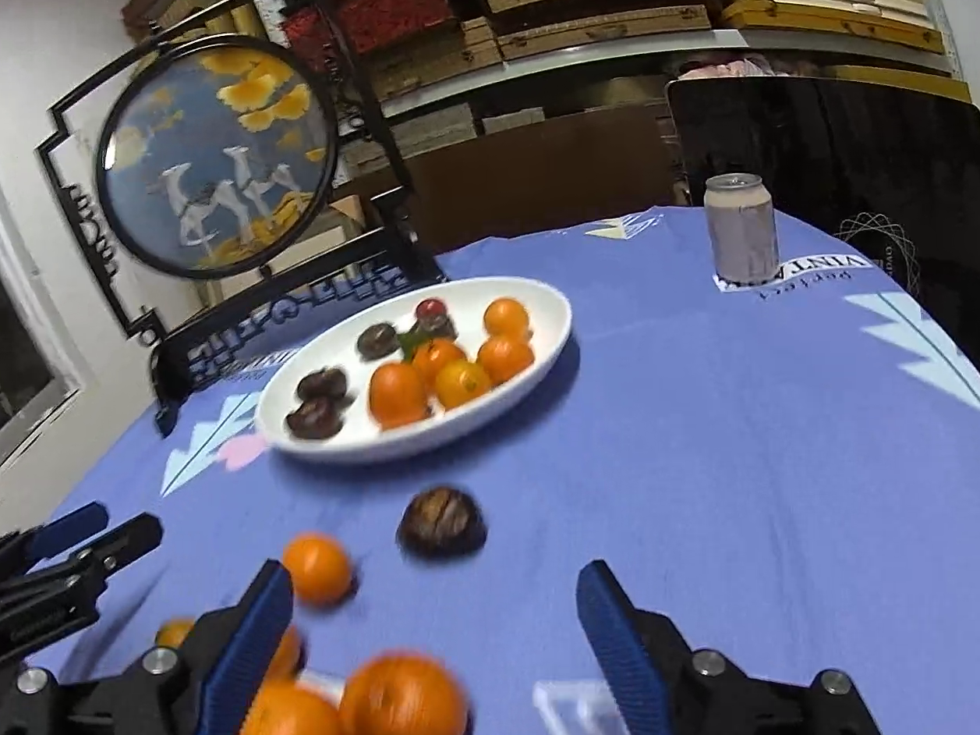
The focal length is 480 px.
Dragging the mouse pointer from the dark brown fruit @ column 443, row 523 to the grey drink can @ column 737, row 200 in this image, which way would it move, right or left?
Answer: right
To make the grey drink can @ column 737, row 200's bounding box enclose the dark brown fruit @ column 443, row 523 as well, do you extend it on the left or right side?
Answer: left
